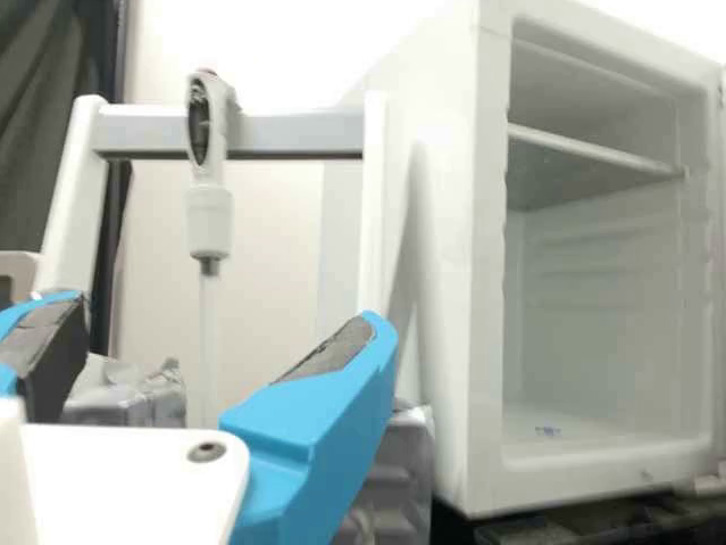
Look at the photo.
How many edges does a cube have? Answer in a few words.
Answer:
Twelve edges
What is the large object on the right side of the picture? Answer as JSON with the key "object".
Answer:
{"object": "white mini fridge"}
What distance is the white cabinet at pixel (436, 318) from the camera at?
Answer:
42 centimeters
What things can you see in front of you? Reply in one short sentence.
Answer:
I can see an open white mini fridge, a white frame with a hanging handle-like device, some silver-grey wrapped objects, a dark curtain and my blue gripper fingers.
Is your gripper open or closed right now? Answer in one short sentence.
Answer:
My gripper is open, with a gap between its two blue fingers.
